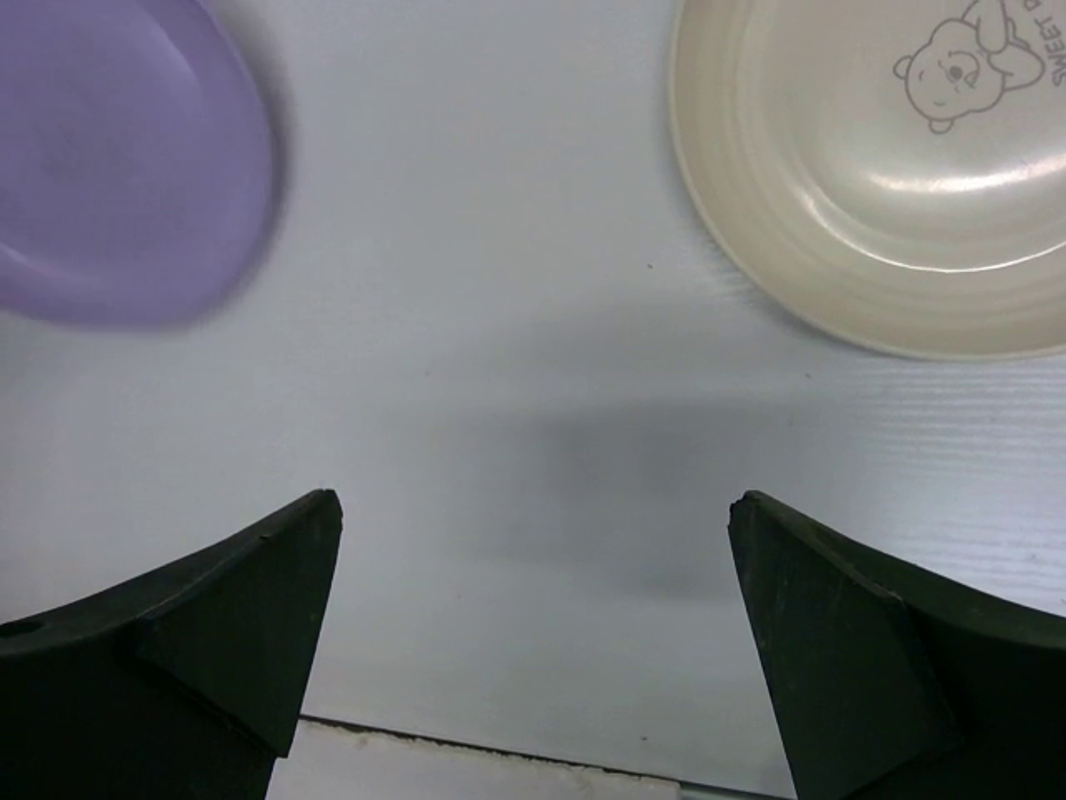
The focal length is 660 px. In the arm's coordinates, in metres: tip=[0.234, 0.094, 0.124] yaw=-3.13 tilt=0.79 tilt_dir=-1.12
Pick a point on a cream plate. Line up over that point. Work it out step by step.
Cream plate: at (883, 185)
Where the gripper would land: (666, 410)
Error right in the image ≈ 0.076 m
Error up in the image ≈ 0.086 m
Image right, in the arm's axes = (cos(yaw), sin(yaw)) = (cos(-3.13), sin(-3.13)) = (-1.000, -0.012)
Image up, in the arm's axes = (-sin(yaw), cos(yaw)) = (0.012, -1.000)
Move = error right × image right + error up × image up = 0.076 × (-1.000, -0.012) + 0.086 × (0.012, -1.000) = (-0.075, -0.087) m
New position = tip + move = (0.234, 0.094) + (-0.075, -0.087) = (0.159, 0.007) m
Distance to move = √((-0.075)² + (-0.087)²) = 0.115 m
Lined up before moving (within 0.02 m)? 0.115 ≥ 0.02, so no
